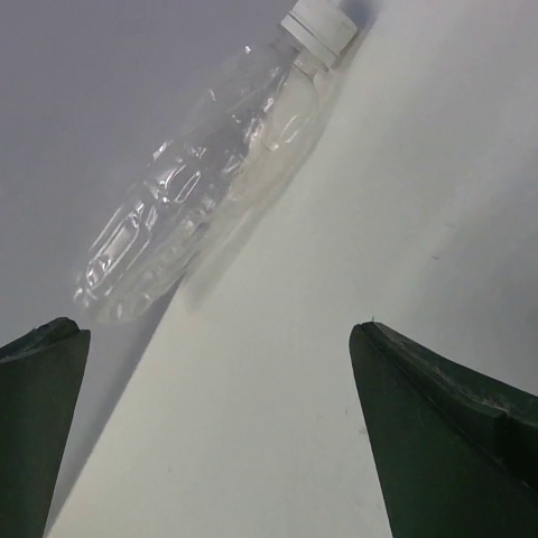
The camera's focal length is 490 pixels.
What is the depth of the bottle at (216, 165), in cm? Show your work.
True span ≈ 5.9 cm
Edges: (178, 135), (259, 199)
Span in pixels = √((259 - 178)² + (199 - 135)²) = 103 px
Depth = focal length × true span / span in pixels = 490 × 5.9 / 103 = 28.1 cm
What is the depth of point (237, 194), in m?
0.294
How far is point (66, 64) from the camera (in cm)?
22.8
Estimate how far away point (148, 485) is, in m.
0.364
